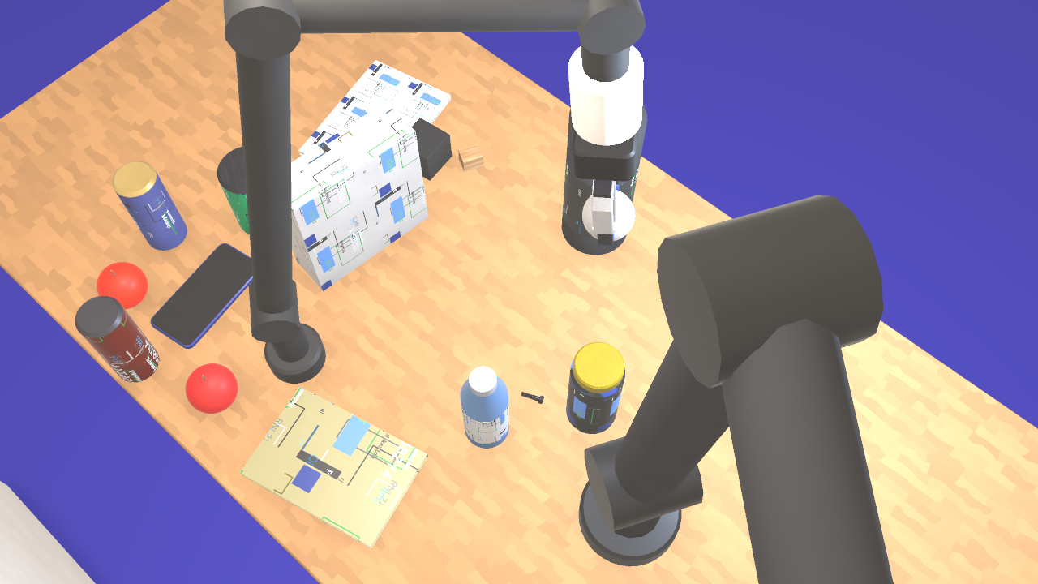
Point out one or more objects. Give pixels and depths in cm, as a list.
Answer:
- can (117, 338): 110.6 cm
- block (431, 148): 130.9 cm

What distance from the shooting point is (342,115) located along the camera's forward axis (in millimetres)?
1386

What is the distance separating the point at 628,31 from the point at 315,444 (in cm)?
63.2

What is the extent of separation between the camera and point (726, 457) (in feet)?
3.793

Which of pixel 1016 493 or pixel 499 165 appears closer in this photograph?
pixel 1016 493

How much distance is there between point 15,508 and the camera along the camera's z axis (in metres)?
1.807

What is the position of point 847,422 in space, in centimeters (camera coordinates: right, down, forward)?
(16.9, 6.7, 50.5)

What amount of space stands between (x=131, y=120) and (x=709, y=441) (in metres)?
1.020

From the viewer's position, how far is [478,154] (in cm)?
133.8

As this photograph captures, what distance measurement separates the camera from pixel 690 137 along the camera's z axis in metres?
2.352

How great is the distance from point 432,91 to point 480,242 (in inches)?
10.20

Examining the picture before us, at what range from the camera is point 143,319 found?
1.244 metres

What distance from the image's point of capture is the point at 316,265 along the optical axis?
47.59 inches

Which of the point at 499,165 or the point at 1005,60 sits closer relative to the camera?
the point at 499,165

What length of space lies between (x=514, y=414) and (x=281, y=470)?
0.919 feet

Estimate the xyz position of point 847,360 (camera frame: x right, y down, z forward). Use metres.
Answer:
(0.407, 0.085, 1.216)

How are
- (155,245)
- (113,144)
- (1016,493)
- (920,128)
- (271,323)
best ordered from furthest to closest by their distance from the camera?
(920,128) > (113,144) > (155,245) > (1016,493) > (271,323)

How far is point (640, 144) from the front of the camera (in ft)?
3.646
